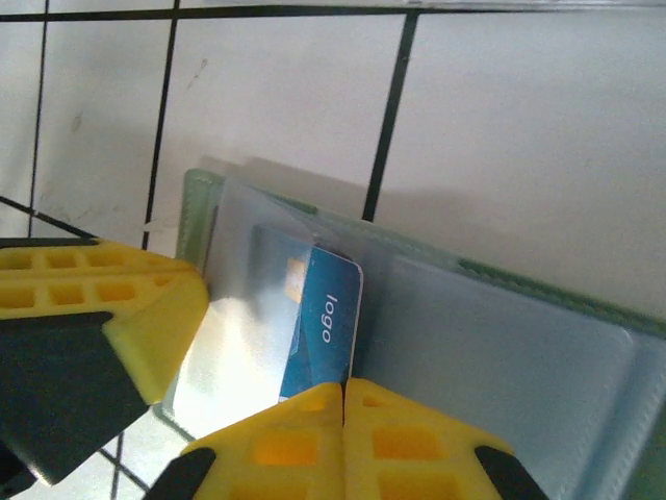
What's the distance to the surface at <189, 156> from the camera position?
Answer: Approximately 15.8cm
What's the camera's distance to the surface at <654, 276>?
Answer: Approximately 8.7cm
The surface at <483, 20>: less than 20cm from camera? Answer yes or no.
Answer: Yes
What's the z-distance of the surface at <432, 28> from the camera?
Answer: Approximately 10.9cm
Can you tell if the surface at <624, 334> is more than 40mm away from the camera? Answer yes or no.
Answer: Yes
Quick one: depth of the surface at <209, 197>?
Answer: Approximately 15.3cm
